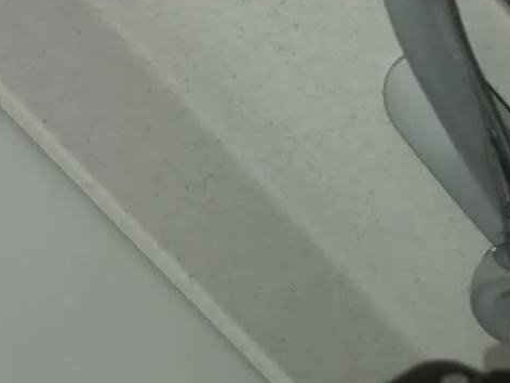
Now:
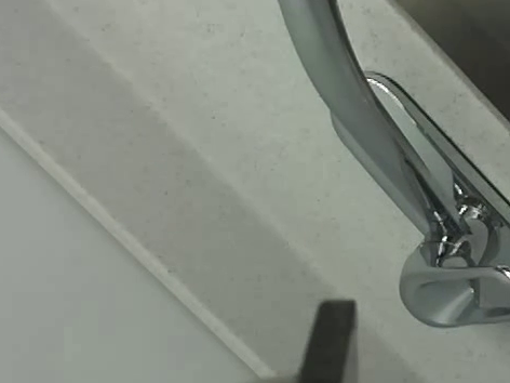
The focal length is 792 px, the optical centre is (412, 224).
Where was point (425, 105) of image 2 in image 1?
[497, 85]
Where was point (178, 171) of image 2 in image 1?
[201, 162]
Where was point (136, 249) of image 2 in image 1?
[152, 249]
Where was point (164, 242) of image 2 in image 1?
[185, 242]
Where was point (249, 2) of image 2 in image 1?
out of view
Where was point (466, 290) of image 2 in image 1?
out of view
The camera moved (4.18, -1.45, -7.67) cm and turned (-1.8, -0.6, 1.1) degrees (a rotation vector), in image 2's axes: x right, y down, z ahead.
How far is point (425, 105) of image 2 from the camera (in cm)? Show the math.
Same point in image 1: (497, 85)
Lens distortion: small
Without the rotation = (497, 85) rotated by (1.8, 0.6, -1.1) degrees = (503, 57)
Parallax in x = 503 − 425 = 78 px
Pixels from centre = 503 − 412 = 91 px
Depth = (focal length × move right − pixels from centre × move ahead) ÷ parallax = (792 × 4.18 − 91 × (-7.67)) ÷ 78 = (3310.56 − (-697.97)) ÷ 78 = 4008.53 ÷ 78 = 51.4 cm
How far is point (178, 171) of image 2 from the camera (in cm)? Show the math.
Same point in image 1: (201, 162)
Lens distortion: small
Without the rotation = (201, 162) rotated by (1.8, 0.6, -1.1) degrees = (208, 141)
Parallax in x = 208 − 178 = 30 px
Pixels from centre = 208 − 412 = -204 px
Depth = (focal length × move right − pixels from centre × move ahead) ÷ parallax = (792 × 4.18 − (-204) × (-7.67)) ÷ 30 = (3310.56 − 1564.68) ÷ 30 = 1745.88 ÷ 30 = 58.2 cm
